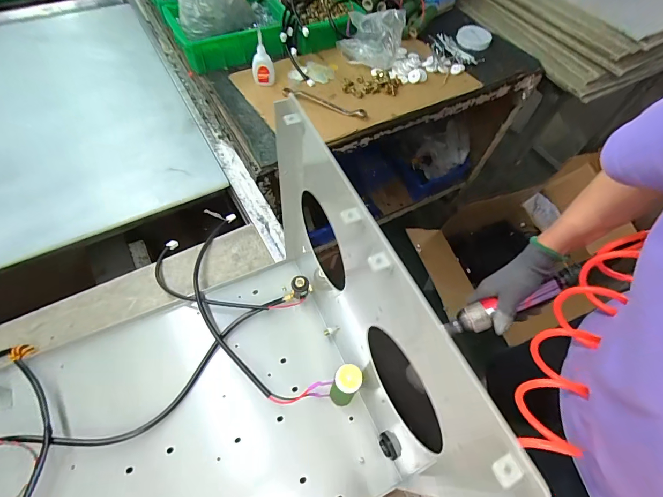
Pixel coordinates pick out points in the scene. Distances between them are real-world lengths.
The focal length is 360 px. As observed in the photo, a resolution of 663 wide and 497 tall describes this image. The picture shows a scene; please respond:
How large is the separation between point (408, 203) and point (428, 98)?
39.6 centimetres

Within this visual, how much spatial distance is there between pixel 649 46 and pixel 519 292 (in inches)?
30.58

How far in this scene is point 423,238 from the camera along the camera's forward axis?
122.2 cm

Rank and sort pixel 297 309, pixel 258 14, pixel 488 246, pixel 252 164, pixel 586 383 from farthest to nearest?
1. pixel 488 246
2. pixel 258 14
3. pixel 252 164
4. pixel 297 309
5. pixel 586 383

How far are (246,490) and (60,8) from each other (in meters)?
1.289

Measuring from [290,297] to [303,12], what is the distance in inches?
28.32

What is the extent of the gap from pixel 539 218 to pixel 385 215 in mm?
633

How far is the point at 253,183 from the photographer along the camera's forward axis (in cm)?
65.7

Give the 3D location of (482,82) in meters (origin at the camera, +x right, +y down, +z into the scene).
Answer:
(0.346, -0.381, 0.820)

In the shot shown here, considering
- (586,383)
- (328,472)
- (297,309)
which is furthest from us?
(297,309)

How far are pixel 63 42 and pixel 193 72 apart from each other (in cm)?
38.6

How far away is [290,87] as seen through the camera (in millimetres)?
771

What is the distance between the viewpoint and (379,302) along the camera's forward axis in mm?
536

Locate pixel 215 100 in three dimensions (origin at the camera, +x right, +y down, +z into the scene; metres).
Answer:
(-0.244, -0.310, 0.749)

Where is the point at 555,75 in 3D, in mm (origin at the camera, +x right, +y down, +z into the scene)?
(557, -431, 890)

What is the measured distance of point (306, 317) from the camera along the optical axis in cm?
50.8

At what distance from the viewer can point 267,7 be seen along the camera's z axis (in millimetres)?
831

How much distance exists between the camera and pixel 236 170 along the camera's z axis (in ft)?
2.195

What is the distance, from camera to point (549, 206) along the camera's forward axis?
1272mm

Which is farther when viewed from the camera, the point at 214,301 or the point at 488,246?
the point at 488,246

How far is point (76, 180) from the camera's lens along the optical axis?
0.607m

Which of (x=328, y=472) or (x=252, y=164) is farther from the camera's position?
(x=252, y=164)

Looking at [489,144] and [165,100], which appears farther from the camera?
[489,144]
